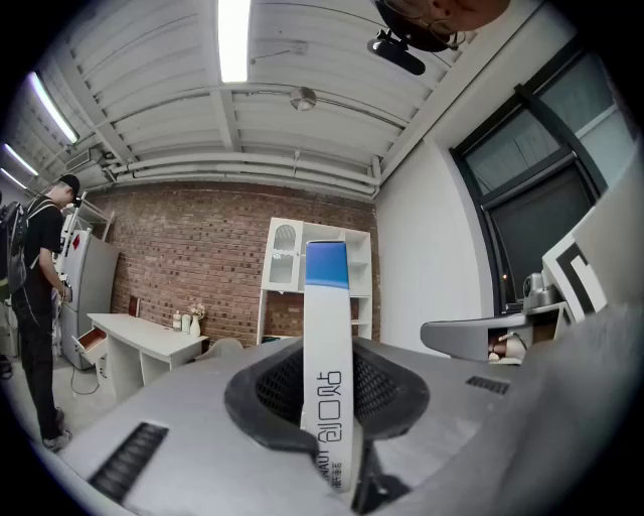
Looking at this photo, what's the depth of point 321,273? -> It's about 9 centimeters away.
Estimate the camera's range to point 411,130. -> Close to 114 centimeters.
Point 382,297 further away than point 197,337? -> yes
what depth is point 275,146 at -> It's about 158 centimeters away.
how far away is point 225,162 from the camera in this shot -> Roughly 143 centimeters.
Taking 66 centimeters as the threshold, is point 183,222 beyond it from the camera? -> yes
